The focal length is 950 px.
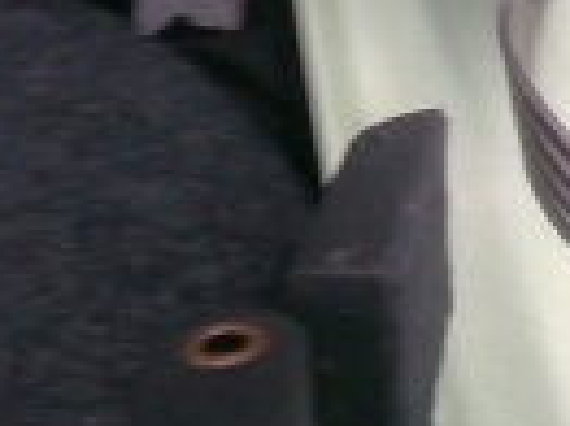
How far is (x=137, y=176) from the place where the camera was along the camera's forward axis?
0.261m

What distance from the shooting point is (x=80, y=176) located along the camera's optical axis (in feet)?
0.802

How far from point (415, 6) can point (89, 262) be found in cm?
11.1

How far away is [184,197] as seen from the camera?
26.0 centimetres

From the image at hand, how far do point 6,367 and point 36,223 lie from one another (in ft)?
0.109

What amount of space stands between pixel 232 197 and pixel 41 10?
108 mm

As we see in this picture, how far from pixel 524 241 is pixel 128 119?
0.126 metres

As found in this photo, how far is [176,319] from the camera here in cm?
22.1

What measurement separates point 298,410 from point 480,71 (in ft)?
0.631

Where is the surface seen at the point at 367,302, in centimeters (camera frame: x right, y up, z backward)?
(0.7, -0.7, -7.6)

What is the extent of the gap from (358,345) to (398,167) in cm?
2.3

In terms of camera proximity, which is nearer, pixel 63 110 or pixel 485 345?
pixel 485 345

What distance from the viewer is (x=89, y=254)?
225 mm

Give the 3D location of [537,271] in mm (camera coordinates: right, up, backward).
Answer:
(57, -14, -211)

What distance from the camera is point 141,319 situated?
0.218 meters

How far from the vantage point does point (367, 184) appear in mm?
91

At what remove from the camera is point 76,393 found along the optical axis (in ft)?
0.674

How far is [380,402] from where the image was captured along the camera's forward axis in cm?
7.9

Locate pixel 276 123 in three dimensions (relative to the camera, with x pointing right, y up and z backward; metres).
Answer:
(-0.002, 0.029, -0.319)
